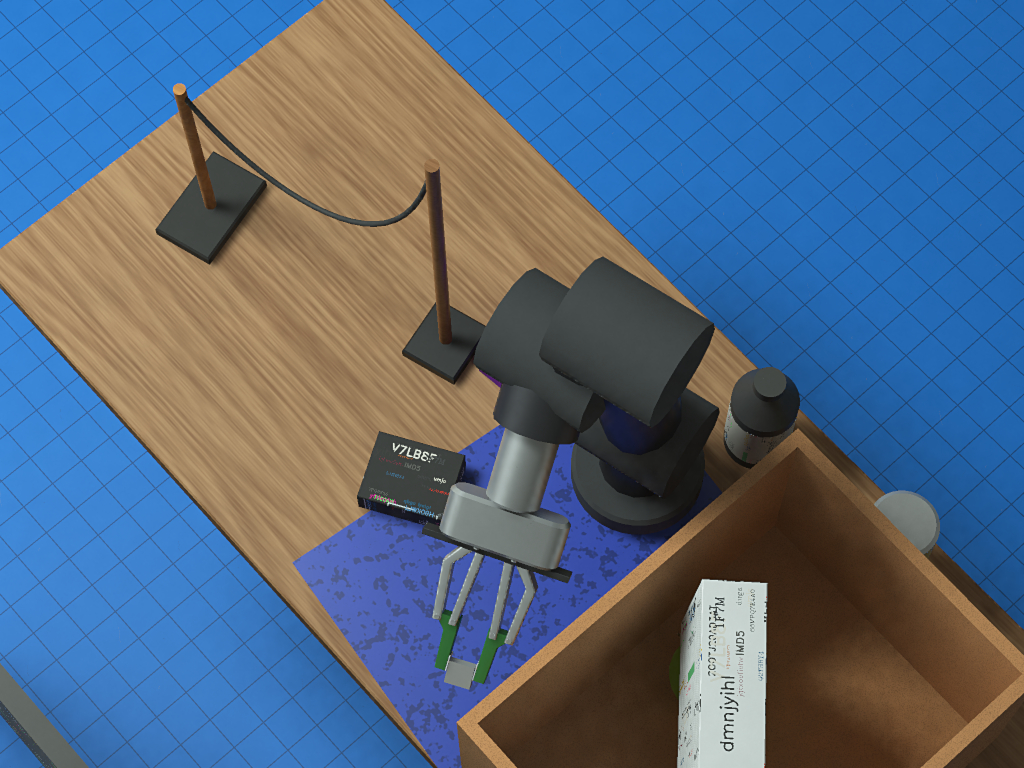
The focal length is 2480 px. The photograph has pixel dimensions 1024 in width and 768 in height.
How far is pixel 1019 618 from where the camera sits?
3.220 m

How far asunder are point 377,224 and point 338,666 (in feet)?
3.474

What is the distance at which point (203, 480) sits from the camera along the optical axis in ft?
7.907

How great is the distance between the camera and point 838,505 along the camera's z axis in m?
2.200

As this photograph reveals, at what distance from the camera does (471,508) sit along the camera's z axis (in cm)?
210.8

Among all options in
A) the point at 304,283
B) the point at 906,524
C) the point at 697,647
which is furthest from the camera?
the point at 304,283

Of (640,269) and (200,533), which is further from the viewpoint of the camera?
(200,533)

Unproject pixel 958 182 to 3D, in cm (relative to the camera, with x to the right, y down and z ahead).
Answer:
(62.2, -28.1, 345.4)

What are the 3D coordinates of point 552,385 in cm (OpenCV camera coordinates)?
(3.3, 0.1, 203.6)

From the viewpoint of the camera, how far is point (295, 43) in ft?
8.494

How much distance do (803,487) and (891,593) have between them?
124 millimetres

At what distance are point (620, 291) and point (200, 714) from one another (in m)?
1.393

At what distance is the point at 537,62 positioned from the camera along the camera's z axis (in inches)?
138.92

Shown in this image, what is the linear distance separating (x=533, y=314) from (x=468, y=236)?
48.0cm

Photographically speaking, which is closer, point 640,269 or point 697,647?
point 697,647

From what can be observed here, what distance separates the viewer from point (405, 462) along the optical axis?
2.382 metres

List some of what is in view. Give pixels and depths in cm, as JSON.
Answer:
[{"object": "block", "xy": [460, 673], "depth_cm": 215.7}, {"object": "bottle", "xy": [760, 415], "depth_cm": 230.5}]

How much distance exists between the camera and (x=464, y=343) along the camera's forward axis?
8.023 ft
